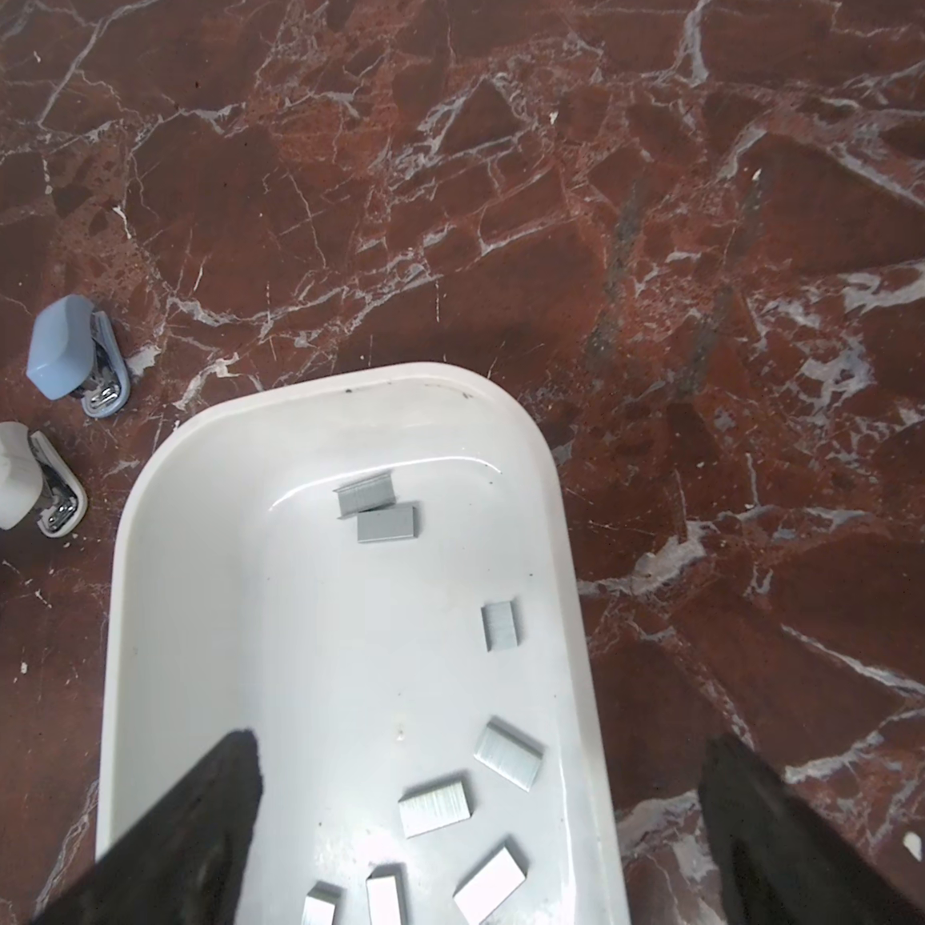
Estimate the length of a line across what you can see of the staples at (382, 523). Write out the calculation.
Physical size ≈ 2.8 cm
Opposite edges: (357, 526), (417, 520)
Apparent size = √((417 - 357)² + (526 - 520)²) = 60 px
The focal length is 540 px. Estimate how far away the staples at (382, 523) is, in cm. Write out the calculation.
Depth = focal length × physical size / apparent size = 540 × 2.8 / 60 = 25.2 cm
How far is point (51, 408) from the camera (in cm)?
30.8
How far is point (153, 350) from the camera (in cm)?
30.1
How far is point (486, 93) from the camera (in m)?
0.289
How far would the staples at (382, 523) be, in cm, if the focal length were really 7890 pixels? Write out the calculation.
Depth = focal length × physical size / apparent size = 7890 × 2.8 / 60 = 368.2 cm
